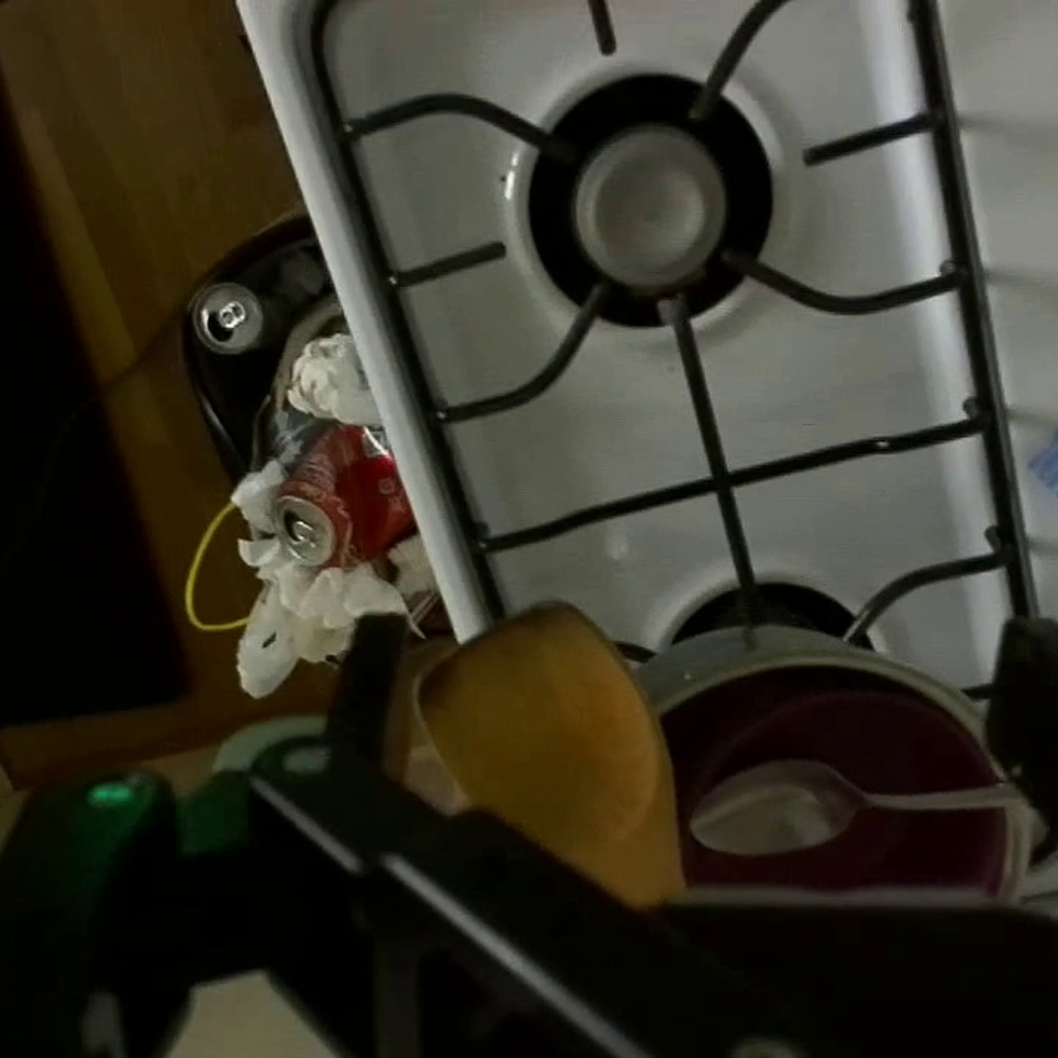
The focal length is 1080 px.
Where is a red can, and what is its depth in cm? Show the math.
Pixel: (342, 507)
Endpoints: (317, 440), (360, 562)
Span in pixels = √((360 - 317)² + (562 - 440)²) = 129 px
True span ≈ 9.1 cm
Depth = focal length · true span / span in pixels = 1080 · 9.1 / 129 = 76.2 cm
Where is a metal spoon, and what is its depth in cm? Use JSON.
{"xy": [788, 803], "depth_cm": 41.4}
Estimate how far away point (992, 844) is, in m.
0.404
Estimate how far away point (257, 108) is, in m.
1.330
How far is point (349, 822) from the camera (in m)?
0.103
